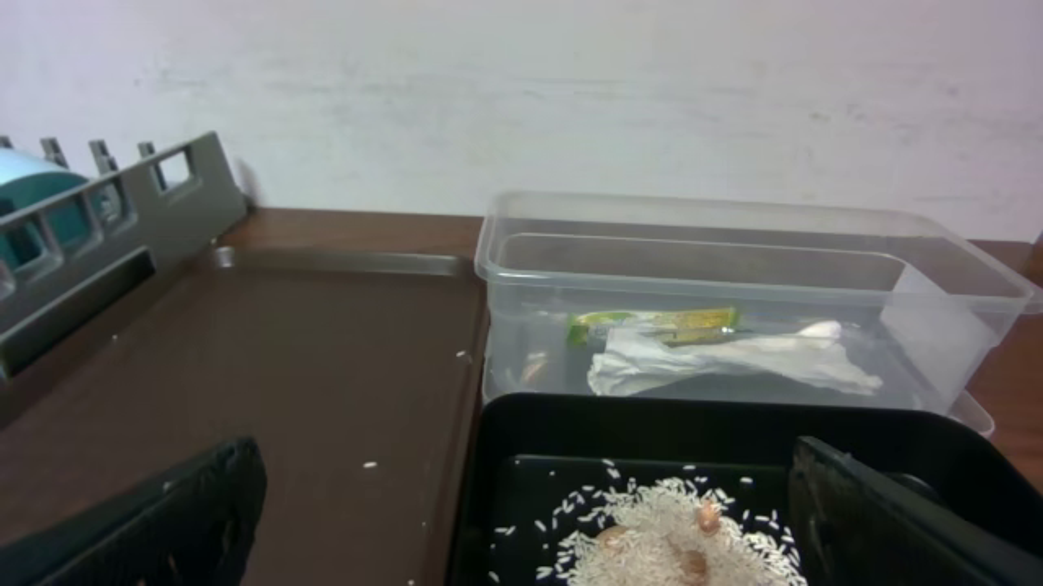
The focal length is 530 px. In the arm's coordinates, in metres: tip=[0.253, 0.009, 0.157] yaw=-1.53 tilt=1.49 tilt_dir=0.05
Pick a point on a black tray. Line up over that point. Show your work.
Black tray: pixel (545, 432)
Where the gripper would land: below the picture
Offset right in the picture: about 0.013 m
Offset up in the picture: about 0.161 m
Picture right, in the arm's axes = (cos(yaw), sin(yaw)) = (cos(-1.53), sin(-1.53)) = (0.041, -0.999)
Picture up, in the arm's axes = (-sin(yaw), cos(yaw)) = (0.999, 0.041)
Move = offset right * picture right + offset up * picture up = 0.013 * (0.041, -0.999) + 0.161 * (0.999, 0.041) = (0.161, -0.006) m
New position = tip + move = (0.253, 0.009) + (0.161, -0.006) = (0.414, 0.003) m
Distance to move = sqrt(0.161^2 + (-0.006)^2) = 0.161 m
Lined up before moving (within 0.02 m)? 0.161 >= 0.02, so no
